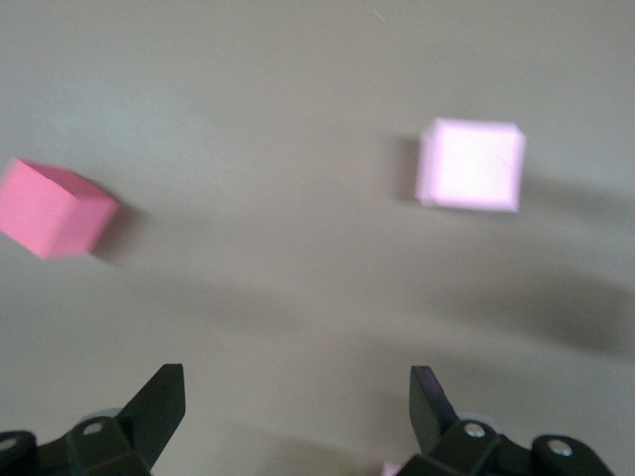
(1) To push the pink block @ (469, 165) away from the red block @ (55, 208), should I put my hand on the right or left side of the pink block @ (469, 165), as seen from the camera?
Solution: left
(2) Which direction, left or right from the camera's perspective, does the pink block @ (469, 165) travel if someone pushes it directly toward the red block @ (55, 208)?
Solution: left
